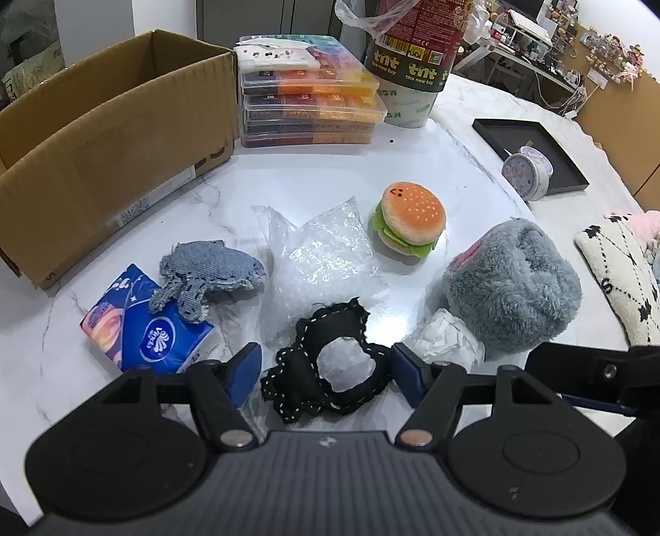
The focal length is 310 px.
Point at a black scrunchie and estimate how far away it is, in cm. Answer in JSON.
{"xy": [326, 375], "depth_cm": 14.8}
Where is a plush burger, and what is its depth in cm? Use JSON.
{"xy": [412, 217], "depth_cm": 19.4}
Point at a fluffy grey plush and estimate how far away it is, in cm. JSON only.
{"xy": [510, 285], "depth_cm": 14.3}
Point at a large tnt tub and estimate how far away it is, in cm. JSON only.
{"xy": [412, 54], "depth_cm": 24.2}
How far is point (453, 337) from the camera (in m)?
0.155
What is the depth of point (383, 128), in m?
0.313
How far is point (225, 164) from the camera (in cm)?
24.3
